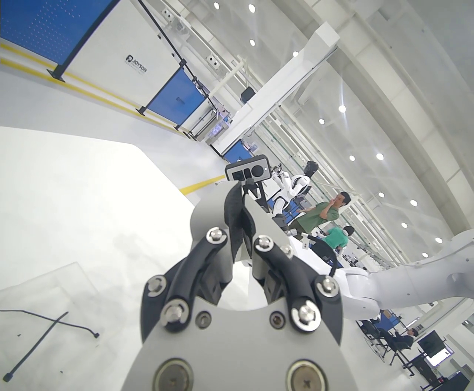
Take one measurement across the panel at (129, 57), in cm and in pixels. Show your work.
Physical size ≈ 94.1 cm
Opposite edges: (104, 88), (153, 29)
Apparent size = sqrt((153 - 104)^2 + (88 - 29)^2) = 77 px
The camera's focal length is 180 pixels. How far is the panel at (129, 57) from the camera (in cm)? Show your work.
Distance from the camera = focal length * physical size / apparent size = 180 * 94.1 / 77 = 220.0 cm
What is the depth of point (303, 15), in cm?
328.8
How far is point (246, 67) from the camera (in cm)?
472.6
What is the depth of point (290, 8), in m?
3.373
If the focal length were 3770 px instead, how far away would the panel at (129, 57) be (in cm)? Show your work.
Distance from the camera = focal length * physical size / apparent size = 3770 * 94.1 / 77 = 4607.2 cm
